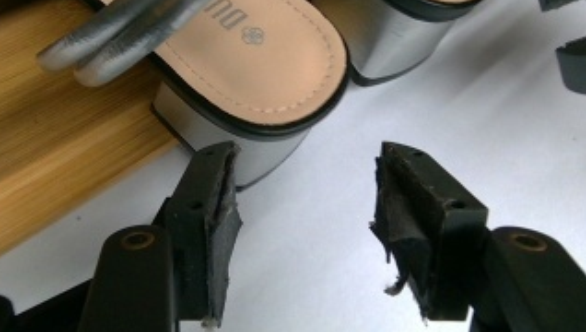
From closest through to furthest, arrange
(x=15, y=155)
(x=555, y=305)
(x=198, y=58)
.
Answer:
(x=555, y=305), (x=198, y=58), (x=15, y=155)

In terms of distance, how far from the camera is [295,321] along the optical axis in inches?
6.25

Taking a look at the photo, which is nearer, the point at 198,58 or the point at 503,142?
the point at 198,58

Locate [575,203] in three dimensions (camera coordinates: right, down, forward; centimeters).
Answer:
(15.0, 2.0, 21.9)

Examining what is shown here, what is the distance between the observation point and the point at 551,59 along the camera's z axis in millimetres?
246

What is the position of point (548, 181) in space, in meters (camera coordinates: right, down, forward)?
(0.135, 0.008, 0.218)

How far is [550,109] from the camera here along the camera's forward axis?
233mm

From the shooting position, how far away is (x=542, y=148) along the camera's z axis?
0.732ft

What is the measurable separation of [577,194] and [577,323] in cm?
20.8

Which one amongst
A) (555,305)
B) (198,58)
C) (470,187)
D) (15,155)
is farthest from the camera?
(470,187)

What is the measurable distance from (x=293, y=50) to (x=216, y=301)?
7.5 cm

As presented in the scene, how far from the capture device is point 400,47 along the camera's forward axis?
0.548 feet

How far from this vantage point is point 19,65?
0.483 feet

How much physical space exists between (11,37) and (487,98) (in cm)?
22.8

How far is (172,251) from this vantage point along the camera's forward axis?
7.1 centimetres

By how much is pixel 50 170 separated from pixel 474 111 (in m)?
0.201

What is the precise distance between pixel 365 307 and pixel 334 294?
15 mm

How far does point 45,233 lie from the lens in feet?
0.461

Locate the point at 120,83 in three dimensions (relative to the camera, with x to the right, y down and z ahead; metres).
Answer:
(-0.069, -0.033, 0.157)

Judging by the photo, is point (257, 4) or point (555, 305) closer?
point (555, 305)

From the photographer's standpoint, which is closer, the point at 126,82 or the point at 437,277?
the point at 437,277

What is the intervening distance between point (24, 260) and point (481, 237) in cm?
14.5

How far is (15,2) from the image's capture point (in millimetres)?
155
